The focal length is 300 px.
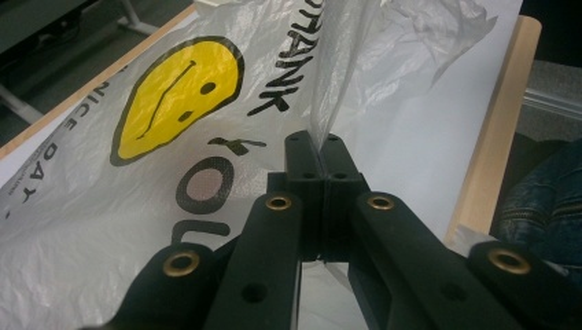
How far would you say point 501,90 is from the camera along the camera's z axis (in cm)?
37.5

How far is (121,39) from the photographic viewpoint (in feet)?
5.641

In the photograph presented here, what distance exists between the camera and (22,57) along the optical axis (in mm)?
1640

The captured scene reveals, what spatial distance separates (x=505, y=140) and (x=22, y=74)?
2.157m

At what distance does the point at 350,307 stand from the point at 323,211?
0.646 feet

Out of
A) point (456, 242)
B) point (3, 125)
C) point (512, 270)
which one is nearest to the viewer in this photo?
point (512, 270)

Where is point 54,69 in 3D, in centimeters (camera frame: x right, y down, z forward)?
(-128.3, -51.9, 160.1)

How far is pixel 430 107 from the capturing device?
14.31 inches

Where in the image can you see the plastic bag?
(206, 138)

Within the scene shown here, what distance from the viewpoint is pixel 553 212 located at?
28.5 cm

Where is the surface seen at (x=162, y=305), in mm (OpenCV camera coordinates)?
(-22, 24, 50)

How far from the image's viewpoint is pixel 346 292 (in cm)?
25.4

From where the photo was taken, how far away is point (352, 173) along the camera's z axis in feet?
0.290

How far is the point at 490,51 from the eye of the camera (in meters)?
0.409

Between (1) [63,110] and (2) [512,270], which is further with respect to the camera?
(1) [63,110]

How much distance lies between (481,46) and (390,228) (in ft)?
1.526

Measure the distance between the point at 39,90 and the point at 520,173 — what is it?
1.978 meters
